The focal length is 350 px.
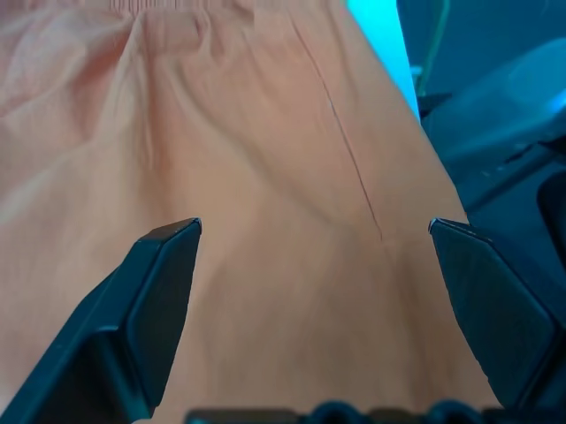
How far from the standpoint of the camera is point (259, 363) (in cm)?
12.2

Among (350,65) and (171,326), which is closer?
(171,326)

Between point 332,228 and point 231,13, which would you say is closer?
point 332,228

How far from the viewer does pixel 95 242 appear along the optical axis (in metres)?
0.14

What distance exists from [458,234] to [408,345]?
0.164ft

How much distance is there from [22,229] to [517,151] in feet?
1.22

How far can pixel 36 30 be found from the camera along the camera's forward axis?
0.21m

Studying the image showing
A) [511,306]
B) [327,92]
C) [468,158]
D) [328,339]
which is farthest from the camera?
[468,158]

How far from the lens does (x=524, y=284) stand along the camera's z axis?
0.213ft

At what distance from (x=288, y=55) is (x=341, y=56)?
29 millimetres

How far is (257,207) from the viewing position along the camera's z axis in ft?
0.49

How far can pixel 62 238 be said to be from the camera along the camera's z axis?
142 mm

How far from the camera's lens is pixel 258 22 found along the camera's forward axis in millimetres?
199

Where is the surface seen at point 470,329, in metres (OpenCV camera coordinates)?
(0.047, 0.029, 0.084)

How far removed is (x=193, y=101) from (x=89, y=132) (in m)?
0.05

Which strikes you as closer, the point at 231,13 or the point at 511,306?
the point at 511,306

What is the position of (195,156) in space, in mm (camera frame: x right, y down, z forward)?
(-40, -26, 165)

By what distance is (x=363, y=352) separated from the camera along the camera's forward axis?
0.12 m

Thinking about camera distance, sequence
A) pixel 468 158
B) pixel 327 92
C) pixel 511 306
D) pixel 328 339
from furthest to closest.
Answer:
1. pixel 468 158
2. pixel 327 92
3. pixel 328 339
4. pixel 511 306

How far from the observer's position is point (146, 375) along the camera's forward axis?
0.07m

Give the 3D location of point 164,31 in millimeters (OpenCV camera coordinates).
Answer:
(-68, -107, 205)

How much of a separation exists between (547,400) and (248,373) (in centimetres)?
8.7

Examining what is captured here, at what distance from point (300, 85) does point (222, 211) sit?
79mm
